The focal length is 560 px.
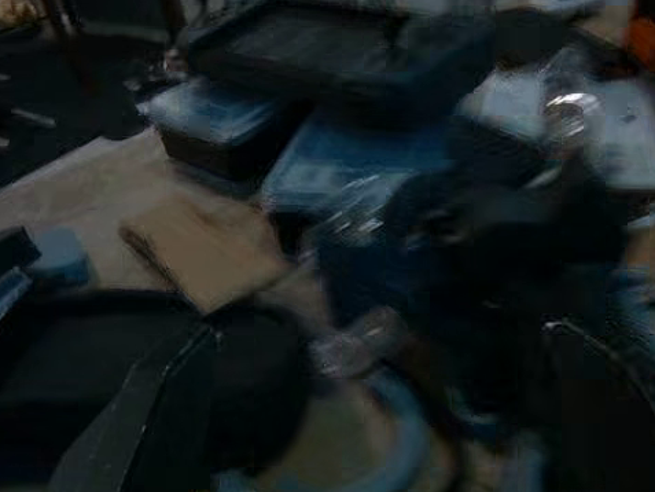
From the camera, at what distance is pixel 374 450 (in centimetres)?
19.6

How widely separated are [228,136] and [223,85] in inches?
2.17

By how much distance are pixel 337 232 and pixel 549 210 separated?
75mm

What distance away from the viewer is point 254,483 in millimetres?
191

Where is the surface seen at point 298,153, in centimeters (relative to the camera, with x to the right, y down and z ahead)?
(-1.4, -4.7, 28.8)

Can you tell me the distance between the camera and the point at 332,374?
222mm

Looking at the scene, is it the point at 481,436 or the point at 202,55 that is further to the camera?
the point at 202,55

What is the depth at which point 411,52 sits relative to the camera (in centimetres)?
27.1

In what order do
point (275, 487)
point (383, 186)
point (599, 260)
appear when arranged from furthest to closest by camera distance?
1. point (383, 186)
2. point (275, 487)
3. point (599, 260)

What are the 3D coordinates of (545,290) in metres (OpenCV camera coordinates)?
(0.064, 0.013, 0.161)

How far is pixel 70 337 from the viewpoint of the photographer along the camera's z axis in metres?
0.234

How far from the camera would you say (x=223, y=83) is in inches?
14.33

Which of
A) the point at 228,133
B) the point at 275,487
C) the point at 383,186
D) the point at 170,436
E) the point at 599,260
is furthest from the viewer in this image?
the point at 228,133

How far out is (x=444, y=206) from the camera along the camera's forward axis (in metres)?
0.188

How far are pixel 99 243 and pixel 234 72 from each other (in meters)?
0.129

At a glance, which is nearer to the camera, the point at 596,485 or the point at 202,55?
the point at 596,485

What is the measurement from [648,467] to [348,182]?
205 millimetres

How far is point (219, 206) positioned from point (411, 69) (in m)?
0.146

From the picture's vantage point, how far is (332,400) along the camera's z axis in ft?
0.708

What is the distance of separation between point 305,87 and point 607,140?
17.0 cm

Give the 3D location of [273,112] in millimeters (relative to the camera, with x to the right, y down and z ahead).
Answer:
(-31, -77, 330)

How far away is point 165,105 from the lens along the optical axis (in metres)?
0.369
